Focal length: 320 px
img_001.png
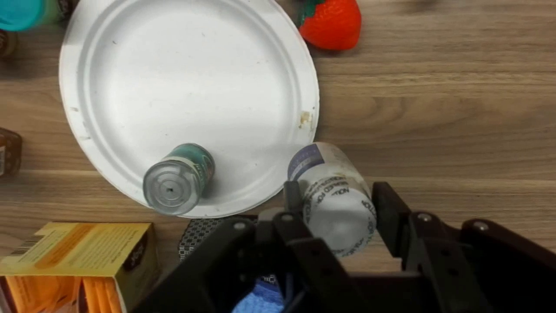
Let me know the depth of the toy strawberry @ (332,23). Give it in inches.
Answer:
That's 8.9 inches.
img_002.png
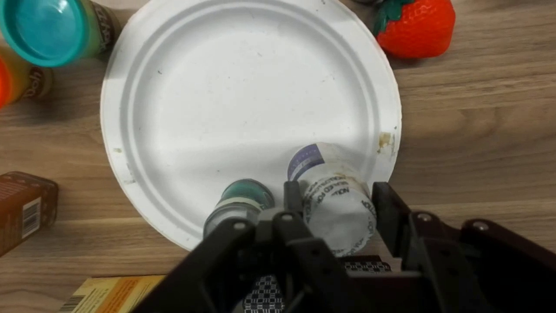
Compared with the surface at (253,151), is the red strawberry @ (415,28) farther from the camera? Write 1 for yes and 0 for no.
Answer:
0
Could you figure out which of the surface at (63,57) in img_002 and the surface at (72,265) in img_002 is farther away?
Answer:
The surface at (72,265) in img_002 is the more distant one.
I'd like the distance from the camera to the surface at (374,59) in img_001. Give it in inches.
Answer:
Around 10.7 inches.
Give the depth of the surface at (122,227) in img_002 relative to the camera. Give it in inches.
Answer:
Its depth is about 11.1 inches.
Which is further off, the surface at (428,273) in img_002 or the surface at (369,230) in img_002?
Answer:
It's the surface at (369,230) in img_002.
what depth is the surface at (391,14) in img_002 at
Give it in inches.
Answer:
It's roughly 7.5 inches from the lens.
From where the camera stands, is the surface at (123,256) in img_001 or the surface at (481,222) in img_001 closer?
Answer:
the surface at (481,222) in img_001
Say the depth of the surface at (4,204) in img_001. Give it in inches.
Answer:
I'd say 13.1 inches.
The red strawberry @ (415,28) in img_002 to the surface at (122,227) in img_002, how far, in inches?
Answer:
~10.9 inches
